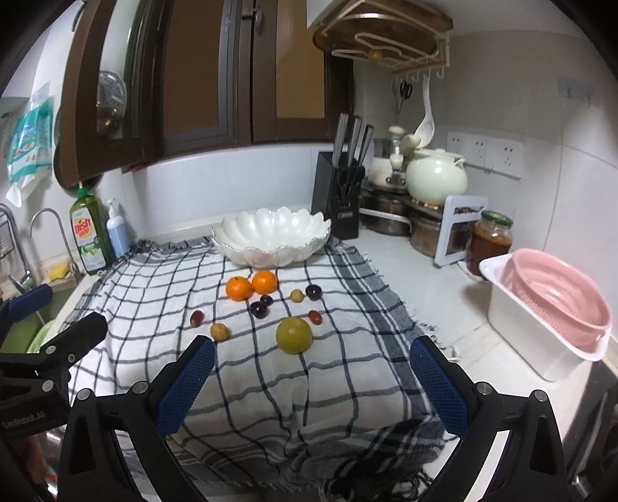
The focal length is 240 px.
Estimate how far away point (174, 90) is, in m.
0.55
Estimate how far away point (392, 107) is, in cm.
67.2
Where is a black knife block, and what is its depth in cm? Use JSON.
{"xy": [342, 213], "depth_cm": 61.4}
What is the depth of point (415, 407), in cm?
21.7
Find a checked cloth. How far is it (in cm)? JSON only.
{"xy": [340, 417], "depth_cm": 21.7}
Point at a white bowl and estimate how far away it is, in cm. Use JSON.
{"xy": [260, 239], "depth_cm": 63.5}
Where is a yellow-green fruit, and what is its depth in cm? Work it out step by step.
Location: (294, 338)
Edges: (275, 335), (311, 335)
Apparent size = 311 - 275 = 36 px
True size ≈ 4.7 cm
Depth = focal length · true size / apparent size = 240 · 4.7 / 36 = 31.3 cm
